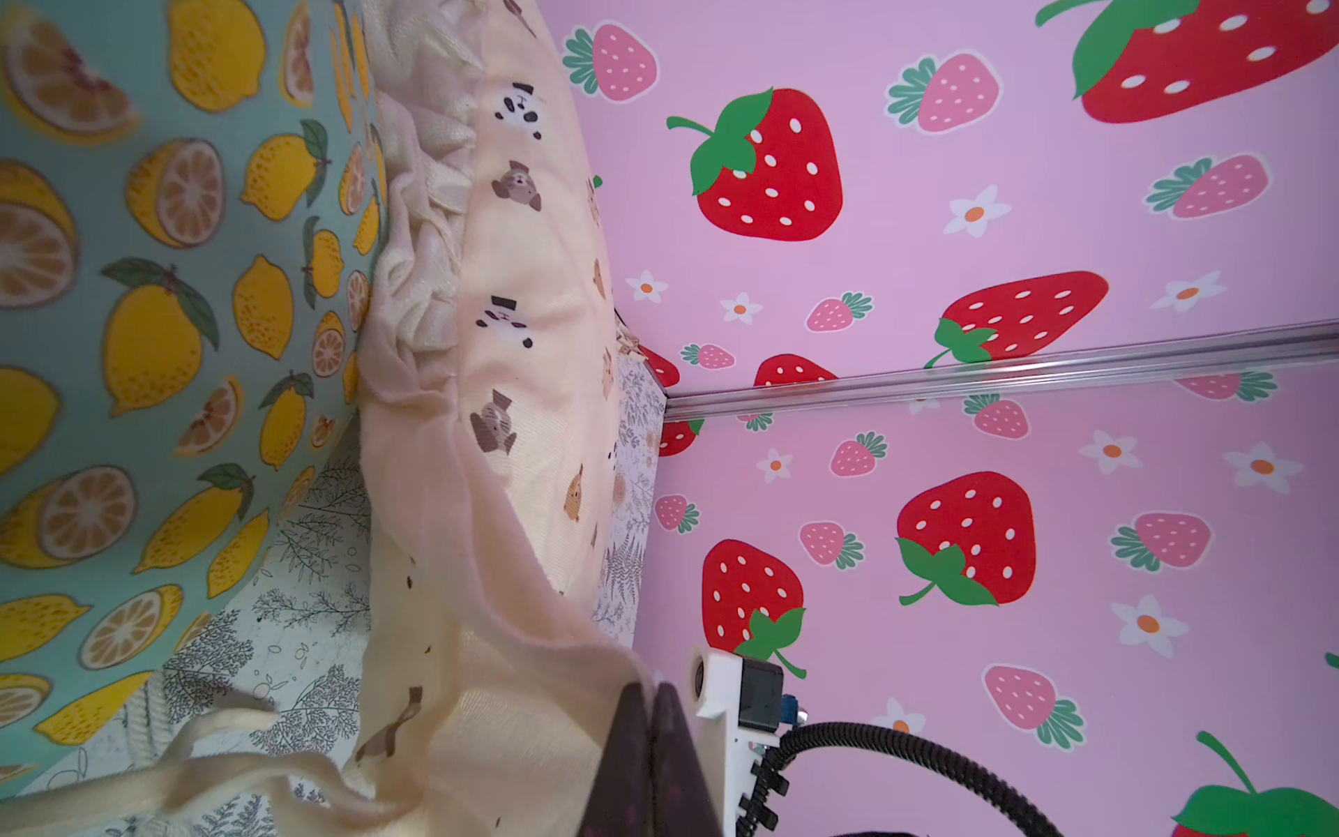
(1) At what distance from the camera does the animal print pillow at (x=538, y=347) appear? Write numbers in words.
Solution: Twenty-six centimetres.
